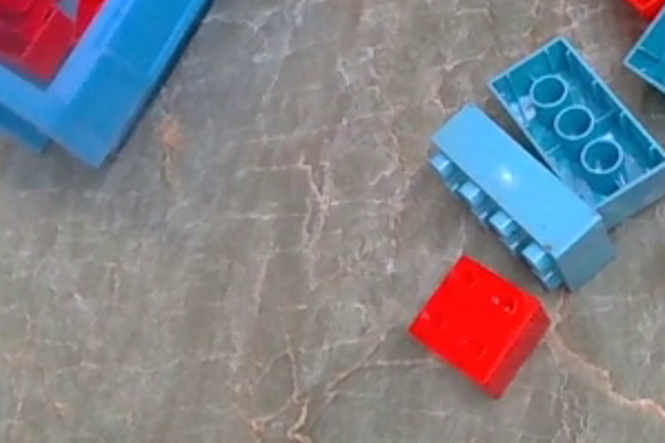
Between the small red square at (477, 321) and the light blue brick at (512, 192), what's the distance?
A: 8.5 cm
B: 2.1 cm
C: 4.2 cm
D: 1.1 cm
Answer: C
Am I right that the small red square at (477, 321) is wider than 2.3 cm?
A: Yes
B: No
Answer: A
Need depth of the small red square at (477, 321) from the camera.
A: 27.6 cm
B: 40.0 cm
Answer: A
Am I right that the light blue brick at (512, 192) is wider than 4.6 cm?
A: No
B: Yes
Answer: A
